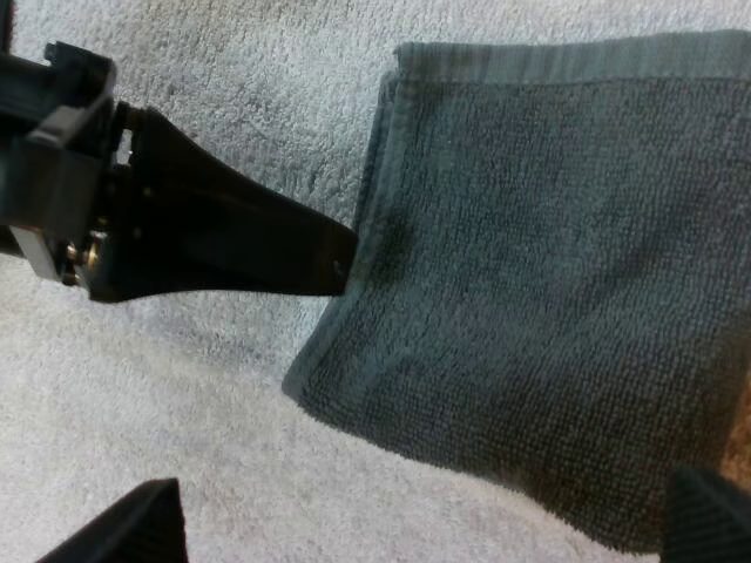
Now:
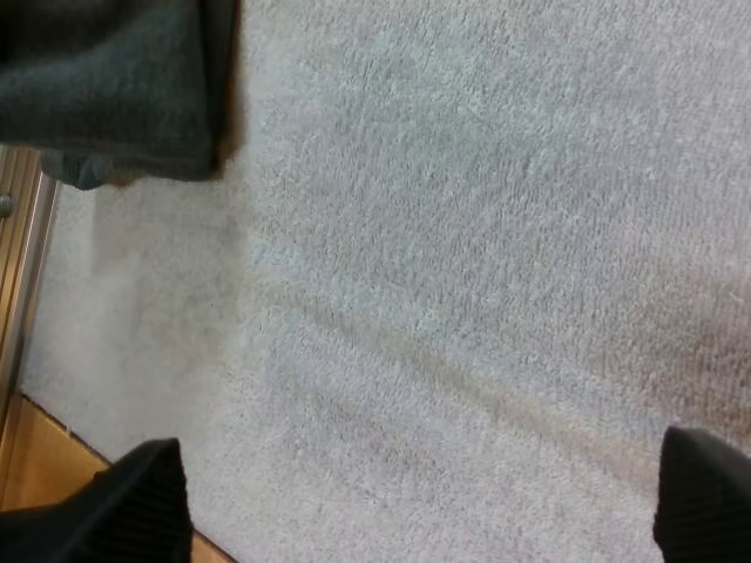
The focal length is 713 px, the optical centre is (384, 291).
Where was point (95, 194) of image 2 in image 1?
out of view
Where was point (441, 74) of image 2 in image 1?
[222, 90]
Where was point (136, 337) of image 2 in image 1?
out of view
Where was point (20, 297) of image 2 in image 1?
out of view
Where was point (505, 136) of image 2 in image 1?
[288, 153]
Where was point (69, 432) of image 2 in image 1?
out of view
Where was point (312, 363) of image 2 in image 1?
[100, 396]
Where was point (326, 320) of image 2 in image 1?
[114, 350]
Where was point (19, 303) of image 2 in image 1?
out of view
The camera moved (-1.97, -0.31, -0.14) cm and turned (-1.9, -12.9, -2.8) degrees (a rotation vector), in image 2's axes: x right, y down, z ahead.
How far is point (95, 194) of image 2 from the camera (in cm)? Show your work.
Match in image 1: out of view, so can't triangulate
Depth by eye ≈ 49.8 cm
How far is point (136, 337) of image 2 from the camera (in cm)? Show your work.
Match in image 1: out of view, so can't triangulate
Depth by eye ≈ 46.0 cm
